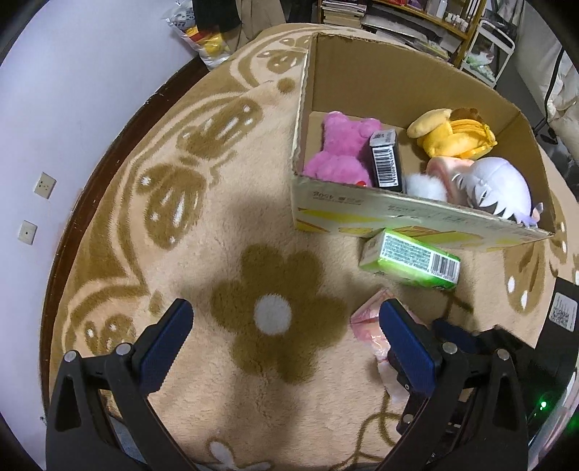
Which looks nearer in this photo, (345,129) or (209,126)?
(345,129)

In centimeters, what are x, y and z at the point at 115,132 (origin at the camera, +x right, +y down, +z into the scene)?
(-78.7, -47.9, 71.7)

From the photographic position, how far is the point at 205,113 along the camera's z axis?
258 millimetres

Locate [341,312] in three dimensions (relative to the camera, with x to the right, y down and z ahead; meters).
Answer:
(0.048, 0.066, 0.183)

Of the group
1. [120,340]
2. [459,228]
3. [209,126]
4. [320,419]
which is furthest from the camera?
[209,126]

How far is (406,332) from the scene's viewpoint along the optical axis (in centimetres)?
7.9

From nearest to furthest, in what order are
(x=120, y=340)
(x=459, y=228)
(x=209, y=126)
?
(x=459, y=228) → (x=120, y=340) → (x=209, y=126)

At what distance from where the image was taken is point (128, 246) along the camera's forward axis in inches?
8.54

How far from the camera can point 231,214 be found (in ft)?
0.696

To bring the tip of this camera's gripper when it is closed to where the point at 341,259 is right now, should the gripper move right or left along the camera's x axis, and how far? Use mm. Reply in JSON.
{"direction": "right", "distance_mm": 50}

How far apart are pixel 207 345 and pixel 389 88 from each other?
29.8cm

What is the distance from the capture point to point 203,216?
0.213 meters

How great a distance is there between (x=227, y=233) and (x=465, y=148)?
0.253 m

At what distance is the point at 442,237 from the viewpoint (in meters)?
0.150

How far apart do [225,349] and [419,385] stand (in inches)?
6.31

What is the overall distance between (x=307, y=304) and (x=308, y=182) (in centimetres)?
12.2

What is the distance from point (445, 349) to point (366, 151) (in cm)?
15.5

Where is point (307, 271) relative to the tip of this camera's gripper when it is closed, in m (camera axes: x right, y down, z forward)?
(0.019, -0.004, 0.064)

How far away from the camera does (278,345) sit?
175 mm

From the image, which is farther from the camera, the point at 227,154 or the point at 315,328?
the point at 227,154

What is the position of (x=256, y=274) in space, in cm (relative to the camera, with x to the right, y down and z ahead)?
(-2.7, 3.3, 19.3)

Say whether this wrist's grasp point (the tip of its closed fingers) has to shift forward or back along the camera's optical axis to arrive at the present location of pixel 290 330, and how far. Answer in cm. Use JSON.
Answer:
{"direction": "forward", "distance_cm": 4.8}

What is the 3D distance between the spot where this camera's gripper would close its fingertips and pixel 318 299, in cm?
6.6

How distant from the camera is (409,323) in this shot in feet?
0.271

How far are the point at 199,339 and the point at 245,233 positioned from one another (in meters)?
0.108

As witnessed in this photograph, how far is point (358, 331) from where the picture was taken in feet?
0.572

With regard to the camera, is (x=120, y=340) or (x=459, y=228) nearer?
(x=459, y=228)
